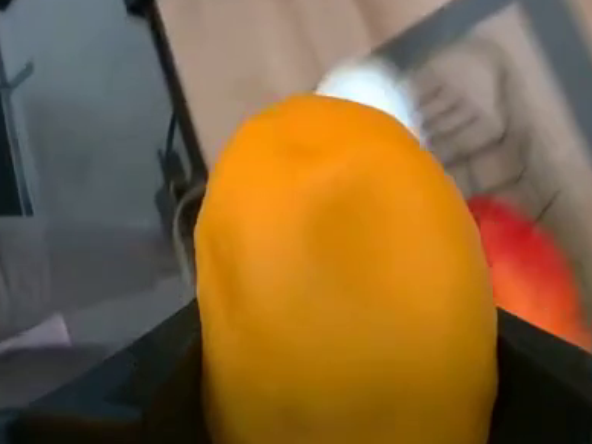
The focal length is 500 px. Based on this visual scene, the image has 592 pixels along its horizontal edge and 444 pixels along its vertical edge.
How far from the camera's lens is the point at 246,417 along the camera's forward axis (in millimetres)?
72

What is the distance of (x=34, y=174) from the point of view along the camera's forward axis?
2179mm

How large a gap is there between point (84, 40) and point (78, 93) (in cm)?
21.1

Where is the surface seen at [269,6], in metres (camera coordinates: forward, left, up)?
(0.431, 0.023, 0.188)

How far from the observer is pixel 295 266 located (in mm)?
70

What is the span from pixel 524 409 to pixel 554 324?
0.587 ft

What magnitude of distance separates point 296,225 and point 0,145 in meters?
2.434

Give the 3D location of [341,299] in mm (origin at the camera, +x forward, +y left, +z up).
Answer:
(69, -6, -11)

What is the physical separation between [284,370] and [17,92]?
2.623 m

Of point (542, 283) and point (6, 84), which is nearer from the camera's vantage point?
point (542, 283)

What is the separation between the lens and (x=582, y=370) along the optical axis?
68 millimetres

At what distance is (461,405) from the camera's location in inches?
2.81

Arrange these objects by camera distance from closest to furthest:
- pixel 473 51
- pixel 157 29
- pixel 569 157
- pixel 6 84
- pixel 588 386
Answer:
pixel 588 386 < pixel 569 157 < pixel 473 51 < pixel 157 29 < pixel 6 84

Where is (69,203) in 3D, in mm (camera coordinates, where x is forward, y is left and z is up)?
(2040, 939, 75)

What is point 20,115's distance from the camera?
7.384 ft

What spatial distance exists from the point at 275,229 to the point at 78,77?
219.6 centimetres

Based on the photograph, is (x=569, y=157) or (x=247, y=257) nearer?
(x=247, y=257)

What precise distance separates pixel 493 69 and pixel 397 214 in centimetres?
29.7

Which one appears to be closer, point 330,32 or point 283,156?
point 283,156

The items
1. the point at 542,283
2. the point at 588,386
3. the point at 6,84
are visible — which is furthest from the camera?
the point at 6,84

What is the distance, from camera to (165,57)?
50.9 centimetres

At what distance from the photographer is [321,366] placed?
6.8 centimetres

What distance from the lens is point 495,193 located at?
1.071 ft
